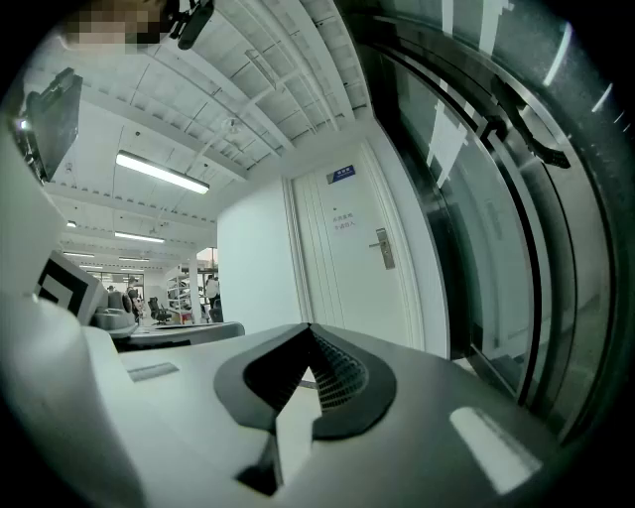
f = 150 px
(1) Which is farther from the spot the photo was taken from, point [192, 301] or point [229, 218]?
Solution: That's point [192, 301].
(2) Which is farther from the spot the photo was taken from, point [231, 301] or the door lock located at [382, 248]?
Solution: That's point [231, 301].
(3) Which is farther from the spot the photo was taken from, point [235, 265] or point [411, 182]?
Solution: That's point [235, 265].
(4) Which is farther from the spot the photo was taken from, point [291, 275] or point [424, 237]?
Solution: That's point [291, 275].
